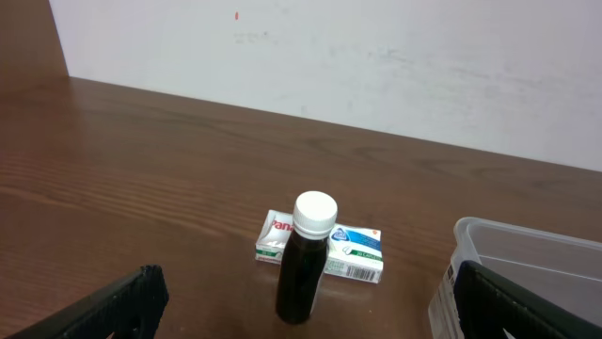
Distance of the Panadol box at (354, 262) from the gripper fingertips, in metres? Number only.
Answer:
0.198
Give the straight-line distance between the white cap and the tool tip. I need it in metres. Number only.
Answer:
0.110
The container at (550, 262) within 0.1 meters of the fingers' ends? (yes/no)
Answer:
No
